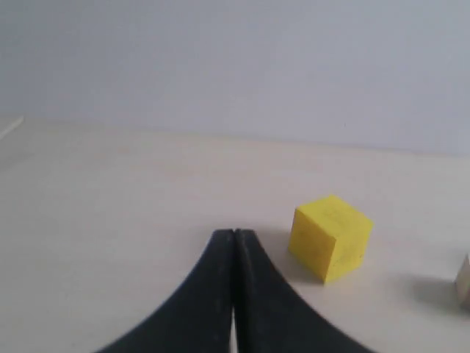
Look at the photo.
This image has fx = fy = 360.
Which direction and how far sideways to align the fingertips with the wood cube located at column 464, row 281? 24 centimetres to the right
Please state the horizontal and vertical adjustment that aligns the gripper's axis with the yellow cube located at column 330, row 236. 10 centimetres to the right, 13 centimetres down
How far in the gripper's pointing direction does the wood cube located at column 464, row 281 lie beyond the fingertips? about 21 centimetres
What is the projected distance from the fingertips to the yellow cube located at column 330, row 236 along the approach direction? about 22 centimetres
